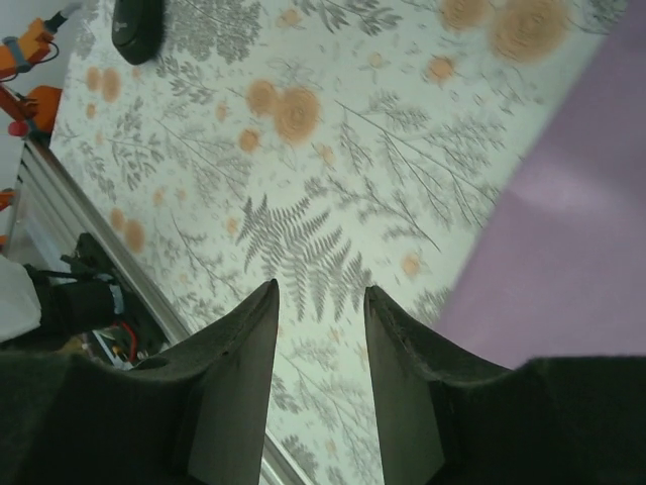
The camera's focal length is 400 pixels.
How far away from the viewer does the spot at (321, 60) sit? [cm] 30.8
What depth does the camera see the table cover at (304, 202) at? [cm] 33.0
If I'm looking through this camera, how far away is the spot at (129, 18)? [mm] 390
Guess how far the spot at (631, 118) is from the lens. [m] 0.207
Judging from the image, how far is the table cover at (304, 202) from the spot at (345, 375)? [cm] 14.5
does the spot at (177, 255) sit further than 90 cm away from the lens no
